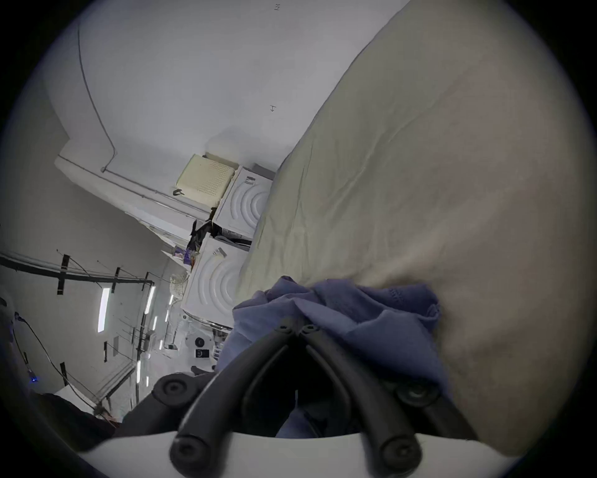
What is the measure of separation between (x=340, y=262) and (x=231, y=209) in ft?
4.159

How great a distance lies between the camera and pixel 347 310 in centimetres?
10.0

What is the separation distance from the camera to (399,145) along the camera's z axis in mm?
113

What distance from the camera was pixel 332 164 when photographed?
24.7 cm

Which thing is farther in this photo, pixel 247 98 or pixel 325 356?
pixel 247 98

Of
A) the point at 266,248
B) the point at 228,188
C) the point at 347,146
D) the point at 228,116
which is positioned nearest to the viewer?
the point at 347,146

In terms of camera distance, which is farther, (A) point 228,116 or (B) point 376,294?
(A) point 228,116

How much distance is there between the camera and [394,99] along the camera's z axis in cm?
13.4

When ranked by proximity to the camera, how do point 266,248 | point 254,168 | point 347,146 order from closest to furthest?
point 347,146, point 266,248, point 254,168

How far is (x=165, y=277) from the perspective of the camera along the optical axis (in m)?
4.047

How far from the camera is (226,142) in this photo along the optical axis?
4.230 ft

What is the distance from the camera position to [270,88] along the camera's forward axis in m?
0.781

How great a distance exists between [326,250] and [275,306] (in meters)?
0.079

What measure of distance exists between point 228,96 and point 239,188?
0.714 meters

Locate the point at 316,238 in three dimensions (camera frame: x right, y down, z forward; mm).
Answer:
(21, -1, 206)

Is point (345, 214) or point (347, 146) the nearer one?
point (345, 214)

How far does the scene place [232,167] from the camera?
159.2cm

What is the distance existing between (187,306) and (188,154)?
1.508 metres

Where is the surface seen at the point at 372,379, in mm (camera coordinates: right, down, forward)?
(27, 51, 47)

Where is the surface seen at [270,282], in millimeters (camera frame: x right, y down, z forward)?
(-56, 84, 339)

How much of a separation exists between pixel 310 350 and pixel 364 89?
38.1cm

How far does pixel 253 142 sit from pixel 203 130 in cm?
47.8

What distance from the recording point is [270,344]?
0.073m
